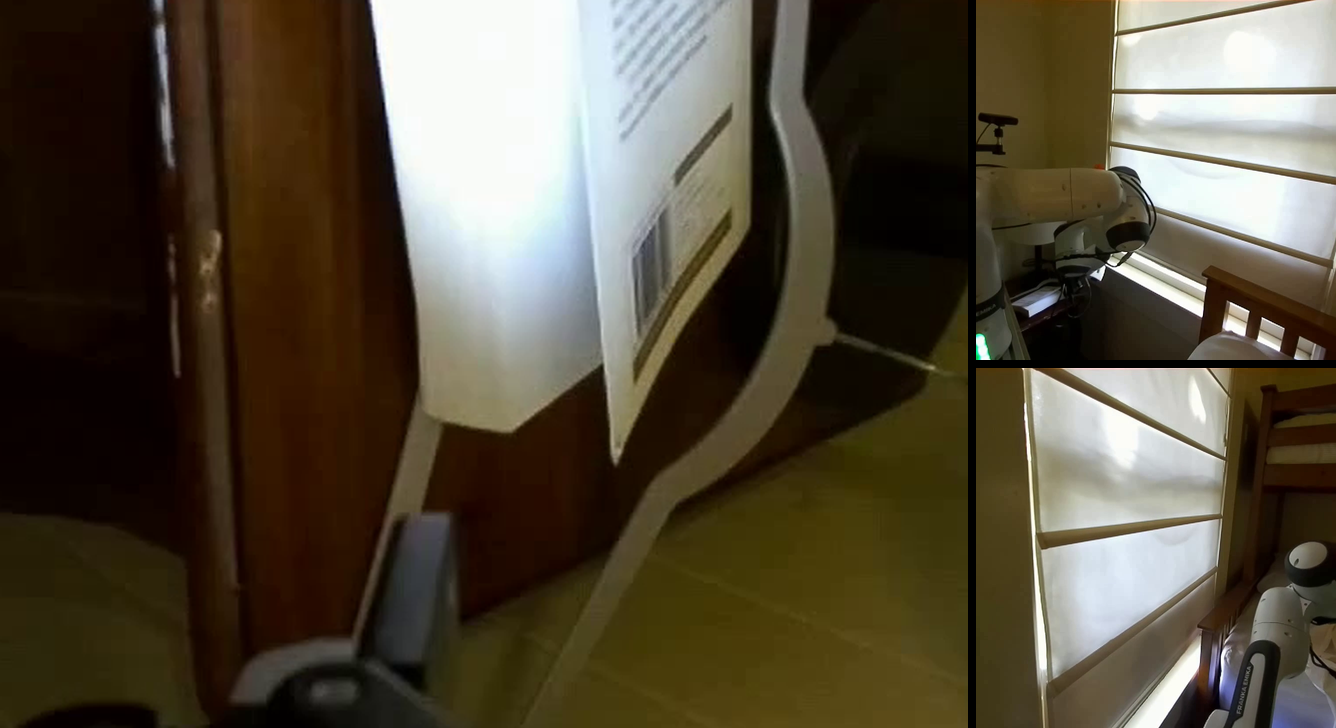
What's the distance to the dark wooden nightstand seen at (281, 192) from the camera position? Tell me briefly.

The camera is 29.8 cm from the dark wooden nightstand seen at (281, 192).

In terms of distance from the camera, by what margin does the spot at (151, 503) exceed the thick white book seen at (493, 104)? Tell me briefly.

My estimate is 11.8 cm.

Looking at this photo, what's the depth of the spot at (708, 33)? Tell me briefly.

It's 33.4 cm away.

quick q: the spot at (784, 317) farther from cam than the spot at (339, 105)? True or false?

true

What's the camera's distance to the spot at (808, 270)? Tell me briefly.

The depth is 40.6 cm.

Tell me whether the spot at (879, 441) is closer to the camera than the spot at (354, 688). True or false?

false

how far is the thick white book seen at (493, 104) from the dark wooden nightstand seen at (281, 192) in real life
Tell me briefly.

Looks like 5.4 cm.

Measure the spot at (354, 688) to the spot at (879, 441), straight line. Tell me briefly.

Around 56.5 cm.

